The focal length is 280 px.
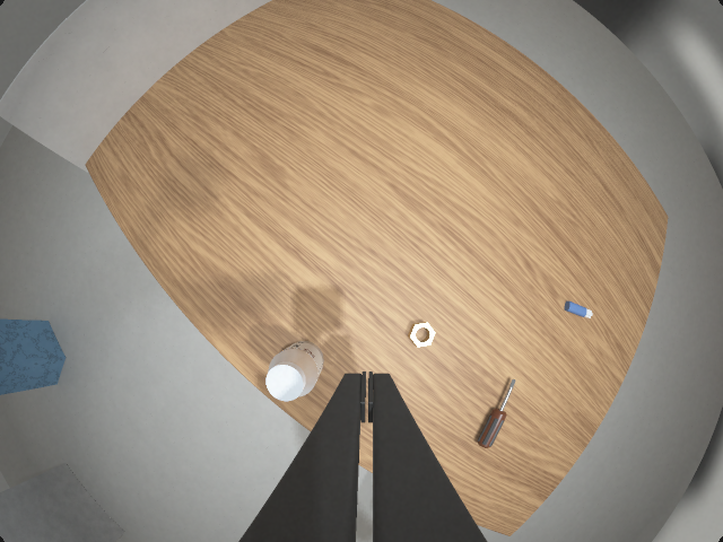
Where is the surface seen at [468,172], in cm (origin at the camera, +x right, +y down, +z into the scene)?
(14.4, -13.3, 34.1)

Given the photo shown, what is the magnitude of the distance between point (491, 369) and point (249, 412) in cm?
89.3

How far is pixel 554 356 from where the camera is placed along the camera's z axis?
1.025ft

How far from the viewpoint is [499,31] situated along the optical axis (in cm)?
121.7

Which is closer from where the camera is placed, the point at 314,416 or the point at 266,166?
the point at 314,416

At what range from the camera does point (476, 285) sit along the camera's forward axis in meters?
0.320

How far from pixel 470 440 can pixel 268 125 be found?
1.646 ft

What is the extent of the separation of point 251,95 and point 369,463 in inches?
21.19

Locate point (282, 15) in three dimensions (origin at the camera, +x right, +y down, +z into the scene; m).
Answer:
(-0.158, -0.516, 0.378)

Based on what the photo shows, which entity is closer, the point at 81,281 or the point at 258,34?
the point at 258,34

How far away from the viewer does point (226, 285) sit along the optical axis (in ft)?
1.006

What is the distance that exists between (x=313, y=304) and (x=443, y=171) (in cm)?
23.5

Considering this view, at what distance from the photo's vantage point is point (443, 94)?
35.9 centimetres

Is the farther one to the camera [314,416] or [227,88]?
[227,88]

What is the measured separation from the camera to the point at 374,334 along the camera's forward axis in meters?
0.307

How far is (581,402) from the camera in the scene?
11.98 inches

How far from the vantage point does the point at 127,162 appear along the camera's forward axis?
12.72 inches
